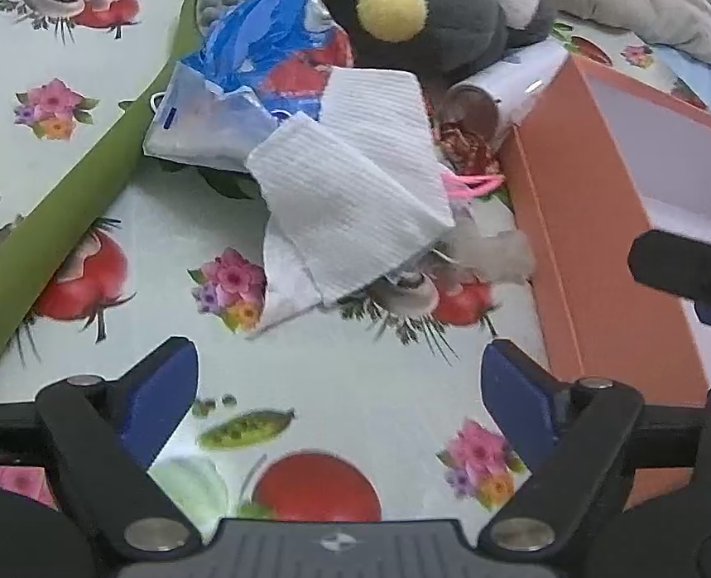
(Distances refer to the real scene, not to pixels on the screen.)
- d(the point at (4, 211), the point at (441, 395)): 29cm
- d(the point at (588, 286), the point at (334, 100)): 21cm
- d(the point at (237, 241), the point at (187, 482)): 16cm
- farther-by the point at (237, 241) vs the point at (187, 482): 10cm
